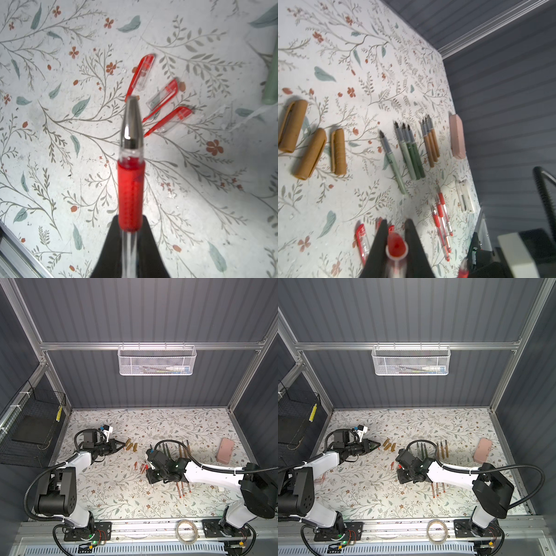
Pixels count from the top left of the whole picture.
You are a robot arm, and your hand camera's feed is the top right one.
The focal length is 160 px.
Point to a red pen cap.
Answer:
(397, 245)

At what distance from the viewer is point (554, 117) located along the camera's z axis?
0.667m

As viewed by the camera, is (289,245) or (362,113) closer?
(289,245)

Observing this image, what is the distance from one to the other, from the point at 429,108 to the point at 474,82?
379 mm

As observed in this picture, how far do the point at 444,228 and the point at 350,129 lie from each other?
13.36 inches

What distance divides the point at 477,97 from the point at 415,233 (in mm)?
773

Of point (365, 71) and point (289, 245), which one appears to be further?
point (365, 71)

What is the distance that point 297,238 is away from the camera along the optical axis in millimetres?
137

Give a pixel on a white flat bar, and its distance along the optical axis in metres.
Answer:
[465,196], 0.547 metres

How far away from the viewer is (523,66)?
687 mm

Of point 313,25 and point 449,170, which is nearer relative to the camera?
point 313,25

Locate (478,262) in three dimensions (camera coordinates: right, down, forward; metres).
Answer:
(0.081, 0.158, 0.226)

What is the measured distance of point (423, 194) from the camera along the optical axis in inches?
14.37

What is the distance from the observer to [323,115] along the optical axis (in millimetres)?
186

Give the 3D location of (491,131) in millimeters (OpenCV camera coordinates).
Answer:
(330, -30, 761)

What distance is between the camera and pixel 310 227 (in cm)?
14.9

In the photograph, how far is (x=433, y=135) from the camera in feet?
1.521

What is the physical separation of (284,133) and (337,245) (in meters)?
0.132

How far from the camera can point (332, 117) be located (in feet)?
0.646
